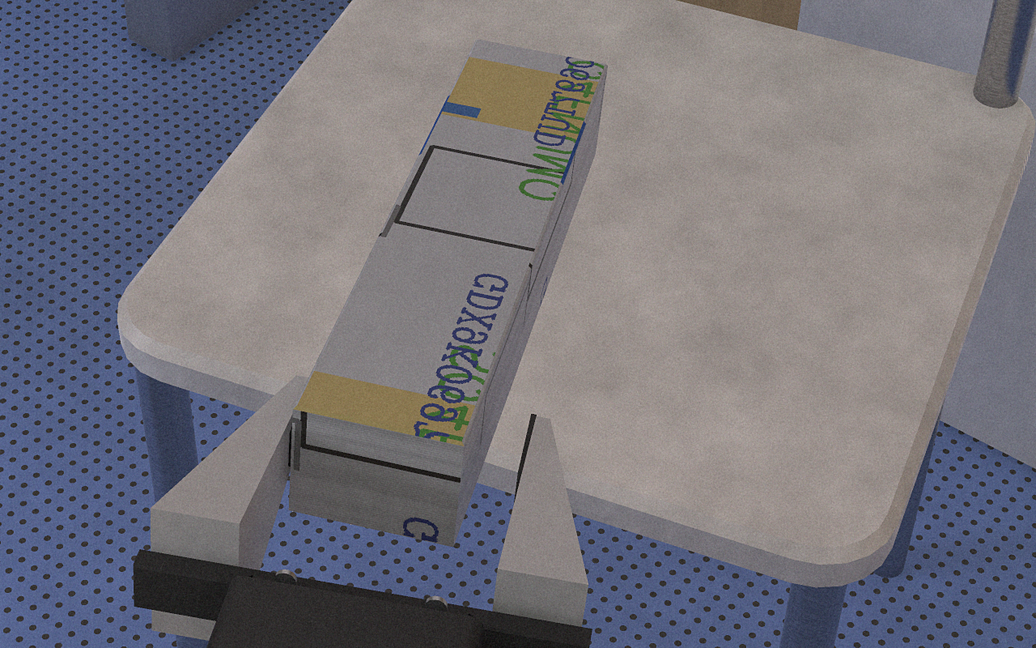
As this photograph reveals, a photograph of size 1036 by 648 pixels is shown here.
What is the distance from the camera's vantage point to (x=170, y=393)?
1.15m

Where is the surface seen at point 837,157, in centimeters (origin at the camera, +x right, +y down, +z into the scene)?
(19.1, -9.9, 123.7)

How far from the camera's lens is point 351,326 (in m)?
0.52

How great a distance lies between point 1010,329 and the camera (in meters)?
1.61

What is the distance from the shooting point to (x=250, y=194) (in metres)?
1.20

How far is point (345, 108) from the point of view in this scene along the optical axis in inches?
49.58

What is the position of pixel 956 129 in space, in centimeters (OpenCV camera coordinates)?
(26.6, -11.8, 125.9)

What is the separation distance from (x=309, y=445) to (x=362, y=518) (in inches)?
0.97

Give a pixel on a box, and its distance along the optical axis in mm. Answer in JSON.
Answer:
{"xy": [447, 299], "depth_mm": 537}

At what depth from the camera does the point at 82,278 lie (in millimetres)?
1814

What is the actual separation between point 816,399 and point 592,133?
48.3 cm

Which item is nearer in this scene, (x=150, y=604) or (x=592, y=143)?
(x=150, y=604)

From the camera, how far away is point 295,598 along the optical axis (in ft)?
1.48

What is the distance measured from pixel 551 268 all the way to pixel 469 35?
28.81 inches

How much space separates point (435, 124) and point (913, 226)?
25.24 inches

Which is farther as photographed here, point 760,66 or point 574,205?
point 760,66

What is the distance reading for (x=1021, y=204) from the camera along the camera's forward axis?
1529mm

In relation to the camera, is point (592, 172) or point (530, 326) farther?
point (592, 172)
